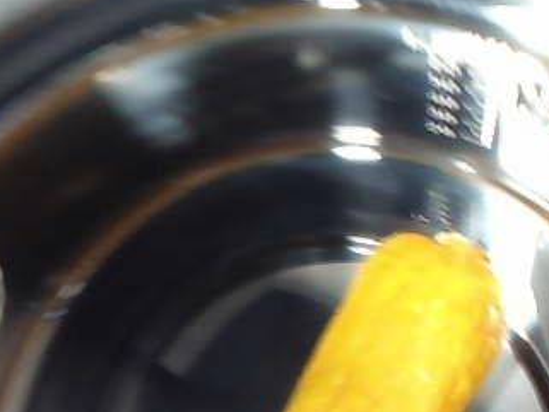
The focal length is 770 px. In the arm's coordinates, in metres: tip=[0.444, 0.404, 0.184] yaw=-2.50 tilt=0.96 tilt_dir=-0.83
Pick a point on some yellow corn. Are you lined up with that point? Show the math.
Yellow corn: at (397, 380)
Spot straight below the gripper: (308, 374)
Gap right in the image: about 0.021 m
Gap up in the image: about -0.003 m
Image right, in the arm's axes = (cos(yaw), sin(yaw)) = (cos(-2.50), sin(-2.50)) = (-0.801, -0.598)
Image up, in the arm's axes = (-sin(yaw), cos(yaw)) = (0.598, -0.801)
Move = gap right * image right + gap up * image up = 0.021 * (-0.801, -0.598) + (-0.003) * (0.598, -0.801) = (-0.019, -0.010) m
Target = tip + move = (0.444, 0.404) + (-0.019, -0.010) = (0.425, 0.394) m
Distance to move = sqrt((-0.019)^2 + (-0.010)^2) = 0.021 m
Lined up (within 0.02 m)? 0.021 >= 0.02, so no
